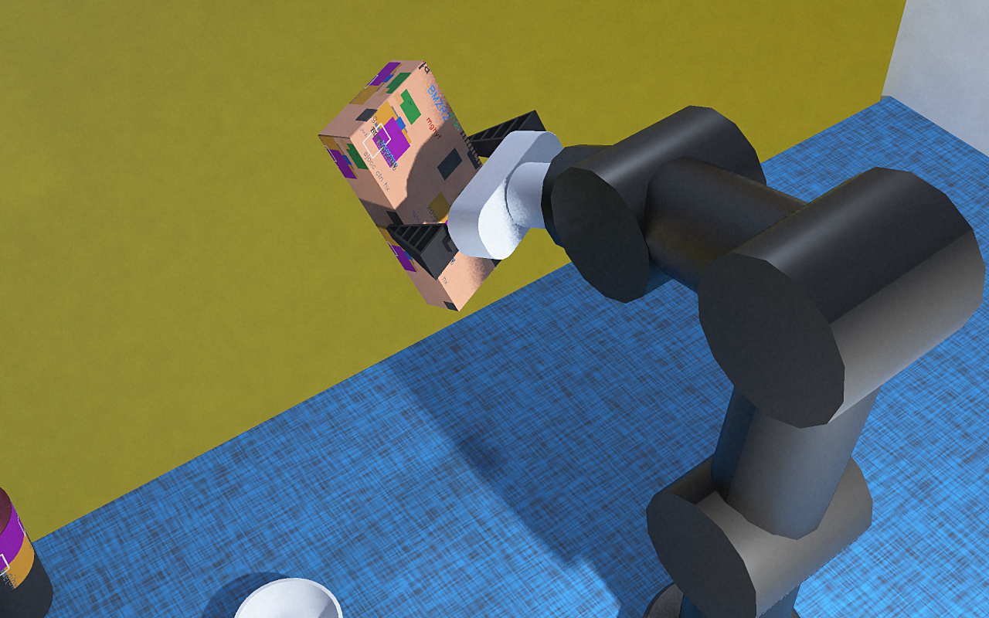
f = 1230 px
I want to know how far the box at (409, 168) is from the camera. Roughly is fine. -> The range from the camera to the box at (409, 168) is 91 cm.
I want to know how far point (32, 609) is from the camera. Roughly is fine. -> The range from the camera to point (32, 609) is 93 cm.
I want to know how far point (745, 209) is from the camera. Roughly is fine. -> The range from the camera to point (745, 209) is 66 cm.
I want to know how far point (185, 38) is from the camera. Roughly is fine. -> The range from the camera to point (185, 38) is 277 cm.
